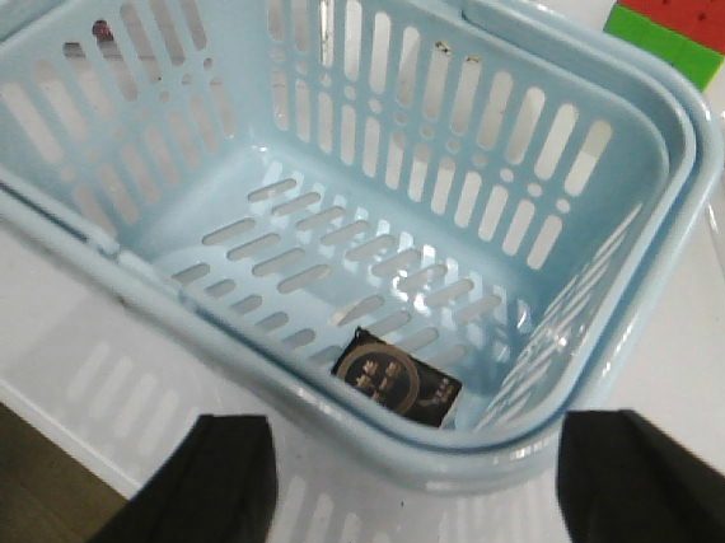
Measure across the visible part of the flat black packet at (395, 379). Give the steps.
Real size ~ 7.1 cm
Endpoints: (344, 351), (450, 409)
Size in pixels = sqrt((450 - 344)**2 + (409 - 351)**2) = 121 px
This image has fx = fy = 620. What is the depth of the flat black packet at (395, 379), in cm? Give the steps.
Distance = focal length * real size / size in pixels = 620 * 7.1 / 121 = 36.4 cm
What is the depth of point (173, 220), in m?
0.437
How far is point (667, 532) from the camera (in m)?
0.081
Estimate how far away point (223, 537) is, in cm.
8.1
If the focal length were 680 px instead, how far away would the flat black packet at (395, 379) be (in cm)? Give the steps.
Distance = focal length * real size / size in pixels = 680 * 7.1 / 121 = 39.9 cm
